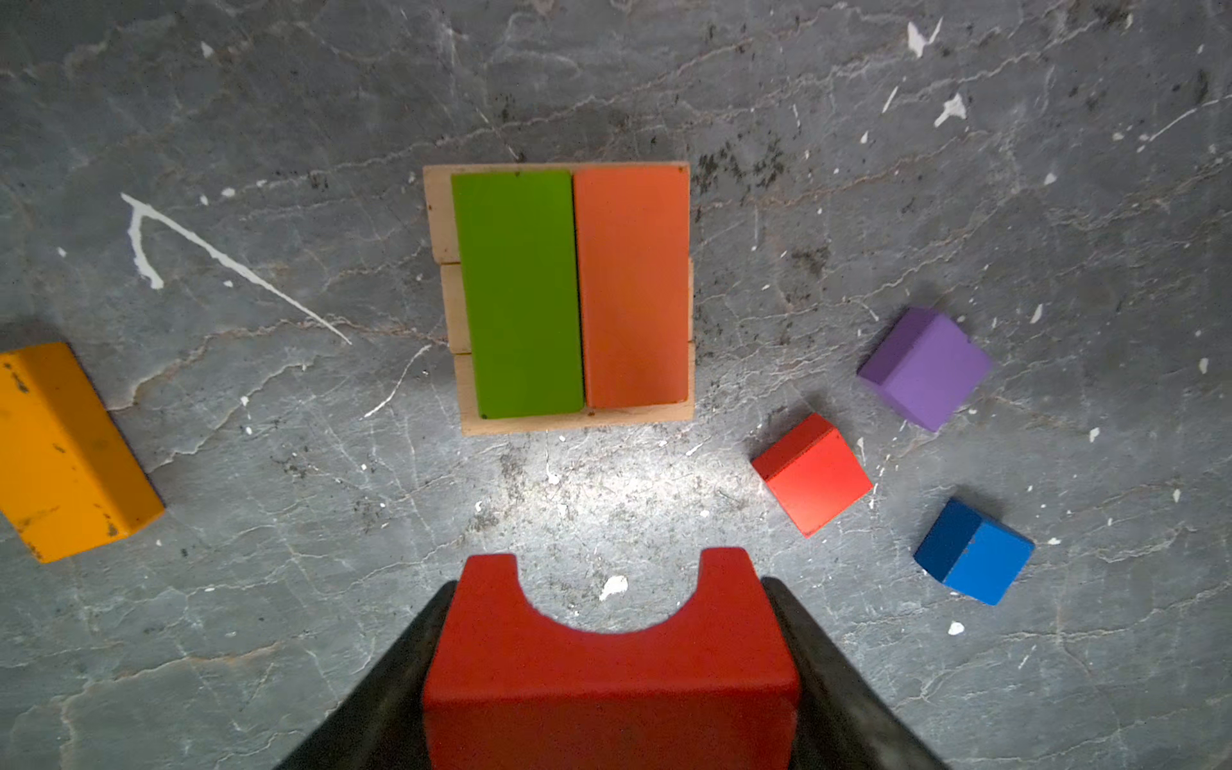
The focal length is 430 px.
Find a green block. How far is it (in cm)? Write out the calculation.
Position in the image: (511, 210)
Edge pixels: (465, 297), (577, 289)
Size in the image = √((577 − 465)² + (297 − 289)²) = 112 px
True size ≈ 2.9 cm
Depth = focal length × true size / size in the image = 430 × 2.9 / 112 = 11.1 cm
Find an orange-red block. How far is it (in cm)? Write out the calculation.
Position in the image: (810, 469)
Edge pixels: (778, 500), (848, 446)
Size in the image = √((848 − 778)² + (500 − 446)²) = 88 px
True size ≈ 3.0 cm
Depth = focal length × true size / size in the image = 430 × 3.0 / 88 = 14.7 cm
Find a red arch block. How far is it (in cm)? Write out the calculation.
Position in the image: (682, 693)
Edge pixels: (434, 659), (792, 659)
Size in the image = 792 − 434 = 358 px
True size ≈ 6.1 cm
Depth = focal length × true size / size in the image = 430 × 6.1 / 358 = 7.3 cm
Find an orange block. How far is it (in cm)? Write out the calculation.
Position in the image: (631, 201)
Edge pixels: (579, 288), (688, 284)
Size in the image = √((688 − 579)² + (288 − 284)²) = 109 px
True size ≈ 3.0 cm
Depth = focal length × true size / size in the image = 430 × 3.0 / 109 = 11.8 cm
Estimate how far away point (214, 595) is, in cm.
15.5
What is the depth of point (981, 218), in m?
0.153
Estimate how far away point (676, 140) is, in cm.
13.6
